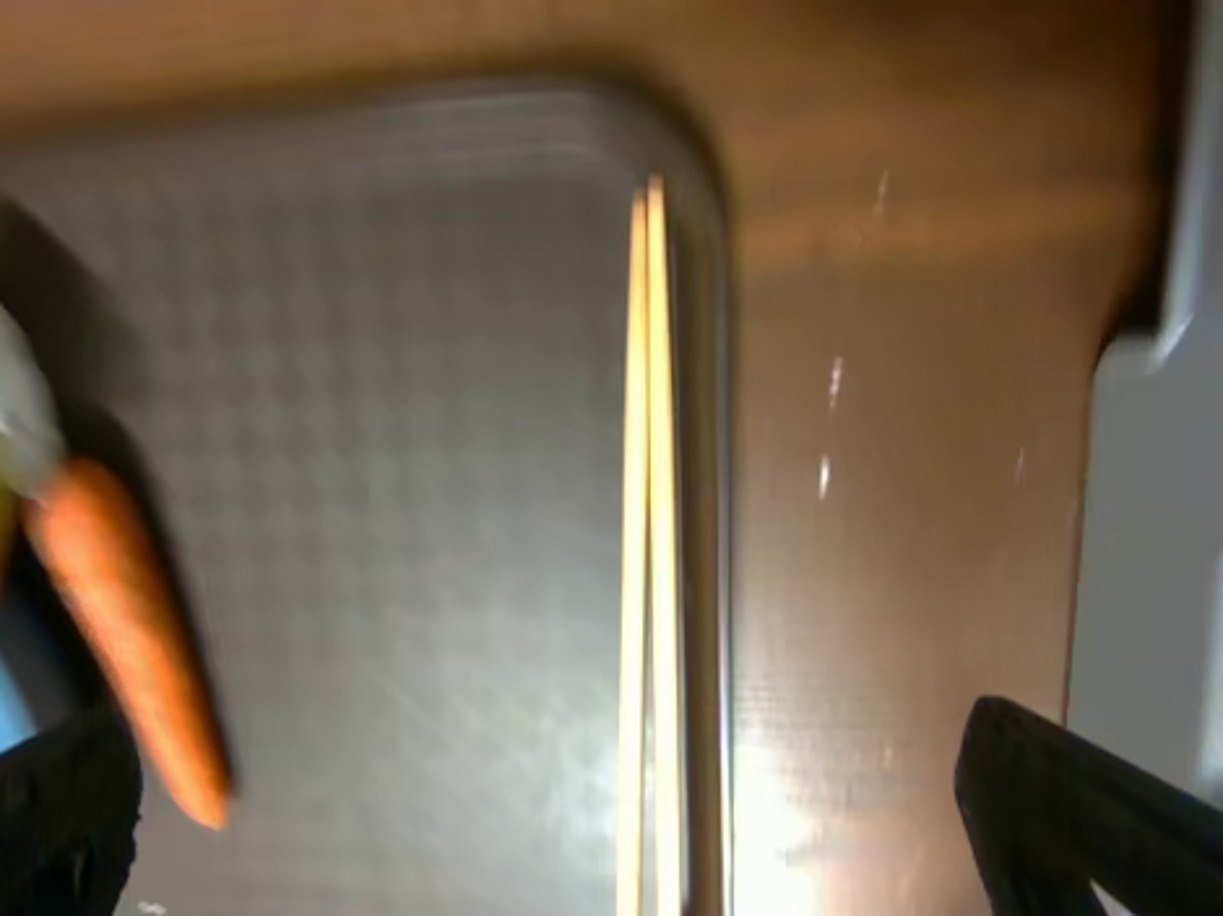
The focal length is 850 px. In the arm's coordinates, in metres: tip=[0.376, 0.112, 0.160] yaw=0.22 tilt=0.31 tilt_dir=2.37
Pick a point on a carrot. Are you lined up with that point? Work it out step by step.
Carrot: at (131, 638)
Spot straight below the gripper: (625, 489)
Offset right in the picture ≈ -0.155 m
Offset up in the picture ≈ -0.050 m
Picture right, in the arm's axes = (cos(yaw), sin(yaw)) = (cos(0.22), sin(0.22)) = (0.976, 0.218)
Picture up, in the arm's axes = (-sin(yaw), cos(yaw)) = (-0.218, 0.976)
Move = offset right * picture right + offset up * picture up = -0.155 * (0.976, 0.218) + (-0.050) * (-0.218, 0.976) = (-0.140, -0.083) m
Target = tip + move = (0.376, 0.112) + (-0.140, -0.083) = (0.236, 0.029) m
Length of the move = sqrt((-0.140)^2 + (-0.083)^2) = 0.163 m
Lined up (within 0.02 m)? 0.163 >= 0.02, so no
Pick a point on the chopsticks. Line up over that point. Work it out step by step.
Chopsticks: at (654, 521)
Spot straight below the gripper: (625, 489)
Offset right in the picture ≈ 0.009 m
Offset up in the picture ≈ -0.009 m
Picture right, in the arm's axes = (cos(yaw), sin(yaw)) = (cos(0.22), sin(0.22)) = (0.976, 0.218)
Picture up, in the arm's axes = (-sin(yaw), cos(yaw)) = (-0.218, 0.976)
Move = offset right * picture right + offset up * picture up = 0.009 * (0.976, 0.218) + (-0.009) * (-0.218, 0.976) = (0.011, -0.007) m
Target = tip + move = (0.376, 0.112) + (0.011, -0.007) = (0.387, 0.105) m
Length of the move = sqrt(0.011^2 + (-0.007)^2) = 0.013 m
Lined up before the move (within 0.02 m)? 0.013 < 0.02, so yes
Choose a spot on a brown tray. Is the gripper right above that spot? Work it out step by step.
Brown tray: at (407, 391)
Spot straight below the gripper: (625, 489)
Offset right in the picture ≈ -0.067 m
Offset up in the picture ≈ 0.028 m
Picture right, in the arm's axes = (cos(yaw), sin(yaw)) = (cos(0.22), sin(0.22)) = (0.976, 0.218)
Picture up, in the arm's axes = (-sin(yaw), cos(yaw)) = (-0.218, 0.976)
Move = offset right * picture right + offset up * picture up = -0.067 * (0.976, 0.218) + 0.028 * (-0.218, 0.976) = (-0.071, 0.013) m
Target = tip + move = (0.376, 0.112) + (-0.071, 0.013) = (0.305, 0.125) m
Length of the move = sqrt((-0.071)^2 + 0.013^2) = 0.072 m
Lined up (within 0.02 m)? 0.072 >= 0.02, so no
